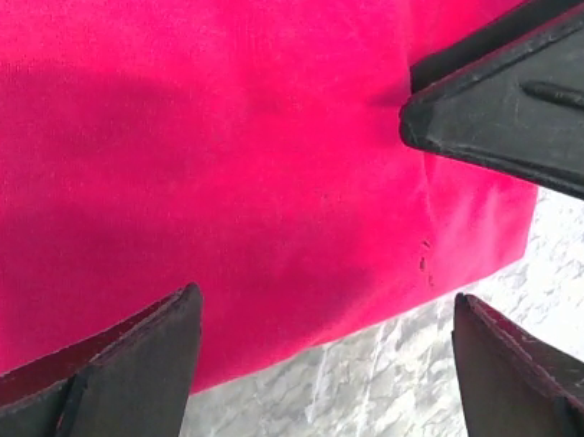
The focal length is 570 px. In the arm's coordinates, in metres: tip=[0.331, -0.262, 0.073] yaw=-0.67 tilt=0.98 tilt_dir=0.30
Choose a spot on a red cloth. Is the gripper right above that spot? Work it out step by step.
Red cloth: at (150, 82)
Spot straight below the gripper: (265, 283)
Gap right in the picture: about -0.035 m
Gap up in the picture: about 0.056 m
Picture right, in the arm's axes = (cos(yaw), sin(yaw)) = (cos(-0.67), sin(-0.67)) = (0.784, -0.621)
Picture up, in the arm's axes = (-sin(yaw), cos(yaw)) = (0.621, 0.784)
Move = gap right * picture right + gap up * picture up = -0.035 * (0.784, -0.621) + 0.056 * (0.621, 0.784) = (0.007, 0.066) m
Target = tip + move = (0.331, -0.262) + (0.007, 0.066) = (0.338, -0.196) m
Distance to move = sqrt(0.007^2 + 0.066^2) = 0.066 m
Lined up (within 0.02 m)? 0.066 >= 0.02, so no
